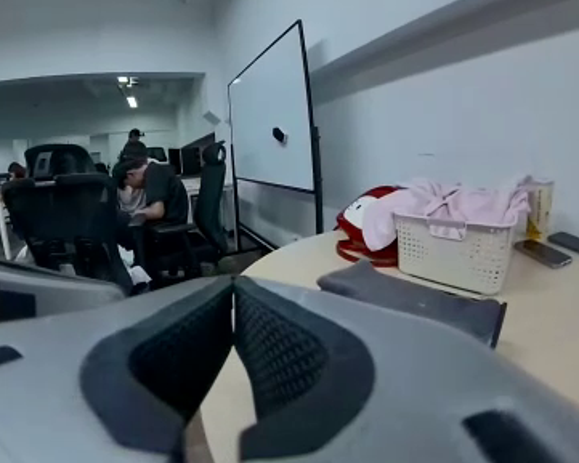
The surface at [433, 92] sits 806 mm from the camera.
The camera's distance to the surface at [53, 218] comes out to 710 mm.
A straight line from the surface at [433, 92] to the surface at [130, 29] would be 3157 mm long.
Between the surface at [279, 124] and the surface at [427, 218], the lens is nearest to the surface at [427, 218].
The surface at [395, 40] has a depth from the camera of 792 mm.
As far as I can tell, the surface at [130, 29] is 1747 mm from the camera.
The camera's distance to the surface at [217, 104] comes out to 2569 mm.
